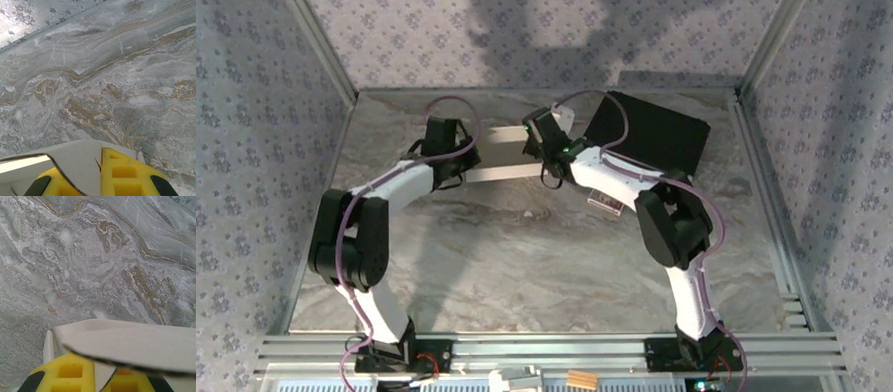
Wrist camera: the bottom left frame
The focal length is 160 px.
Q1. Can you tell how far pixel column 138, row 239 is from the camera in millimetres? Digits only.
A1. 251

Q2. I'm trying to figure out if pixel column 179, row 207 or pixel column 29, row 346 is closer to the camera. Which?
A2. pixel column 29, row 346

Q3. Please compute the straight-line distance between pixel column 54, row 203 and pixel column 179, row 207. In millimetres, please. Digits only.
A3. 256

